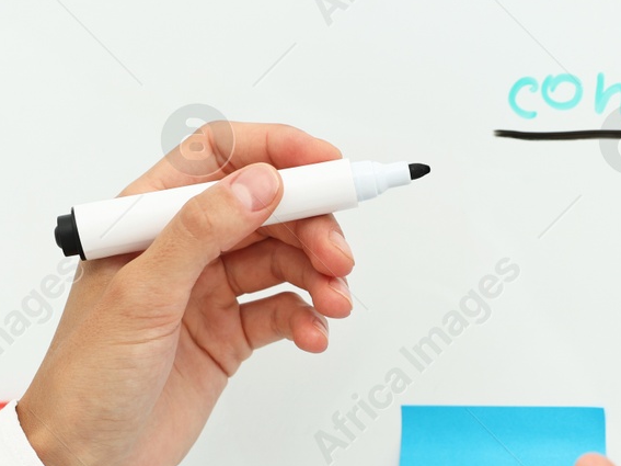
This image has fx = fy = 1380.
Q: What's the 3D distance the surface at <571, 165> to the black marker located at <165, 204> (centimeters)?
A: Somewhere around 13.9 centimetres.
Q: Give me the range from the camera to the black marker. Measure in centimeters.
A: 45.7 centimetres or so.
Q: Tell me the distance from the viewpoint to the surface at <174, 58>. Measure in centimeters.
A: Depth: 51.2 centimetres.
